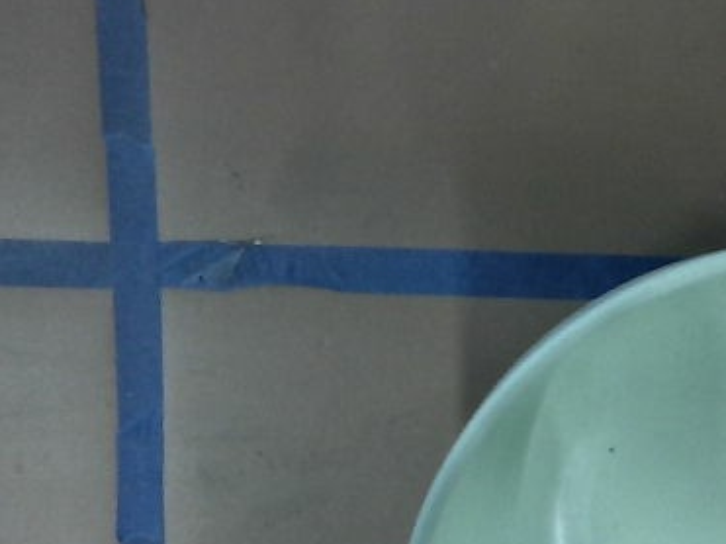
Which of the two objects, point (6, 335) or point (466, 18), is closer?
point (466, 18)

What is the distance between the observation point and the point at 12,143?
196mm

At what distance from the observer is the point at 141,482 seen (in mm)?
206

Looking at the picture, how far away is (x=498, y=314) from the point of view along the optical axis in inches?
7.55

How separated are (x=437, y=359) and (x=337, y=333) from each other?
0.022m

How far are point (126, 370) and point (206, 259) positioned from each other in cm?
3.1

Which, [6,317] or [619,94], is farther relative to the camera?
[6,317]

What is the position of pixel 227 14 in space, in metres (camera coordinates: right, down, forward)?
(-0.026, -0.051, 0.188)

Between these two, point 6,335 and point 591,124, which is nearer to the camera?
point 591,124

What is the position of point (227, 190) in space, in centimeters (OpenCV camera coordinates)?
(-2.8, -1.7, 19.3)

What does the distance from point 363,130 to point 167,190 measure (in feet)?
0.140

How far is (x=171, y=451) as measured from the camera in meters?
0.204

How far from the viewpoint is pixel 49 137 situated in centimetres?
19.5

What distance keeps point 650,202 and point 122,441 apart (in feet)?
0.411

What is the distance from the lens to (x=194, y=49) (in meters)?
0.189

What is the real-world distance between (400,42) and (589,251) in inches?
2.28

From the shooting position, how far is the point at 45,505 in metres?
0.209

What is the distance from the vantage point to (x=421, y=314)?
0.194 metres

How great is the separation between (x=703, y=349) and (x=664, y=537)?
0.144 ft

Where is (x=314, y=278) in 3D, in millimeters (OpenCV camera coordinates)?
(-10, 2, 195)

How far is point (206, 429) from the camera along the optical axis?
0.203m
